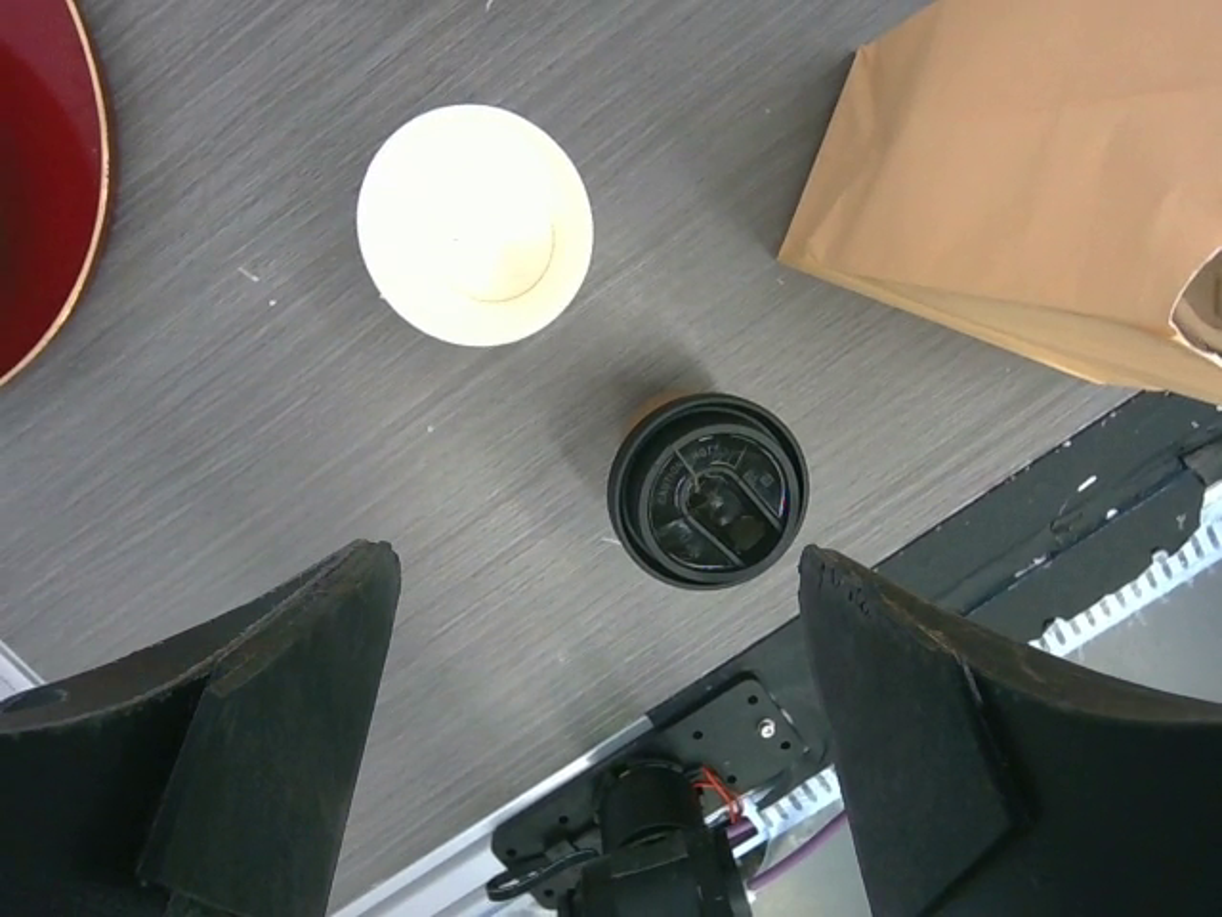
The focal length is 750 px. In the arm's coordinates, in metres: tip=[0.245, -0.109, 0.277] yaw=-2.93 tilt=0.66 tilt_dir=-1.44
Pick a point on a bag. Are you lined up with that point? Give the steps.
Bag: at (1016, 182)
Spot straight below the gripper: (570, 387)
Offset right in the image ≈ 0.123 m
Offset up in the image ≈ 0.082 m
Image right, in the arm's axes = (cos(yaw), sin(yaw)) = (cos(-2.93), sin(-2.93)) = (-0.978, -0.210)
Image up, in the arm's axes = (-sin(yaw), cos(yaw)) = (0.210, -0.978)
Move = offset right × image right + offset up × image up = 0.123 × (-0.978, -0.210) + 0.082 × (0.210, -0.978) = (-0.103, -0.106) m
New position = tip + move = (0.245, -0.109) + (-0.103, -0.106) = (0.142, -0.215) m
Distance to move = √((-0.103)² + (-0.106)²) = 0.148 m
Lined up (within 0.02 m)? 0.148 ≥ 0.02, so no
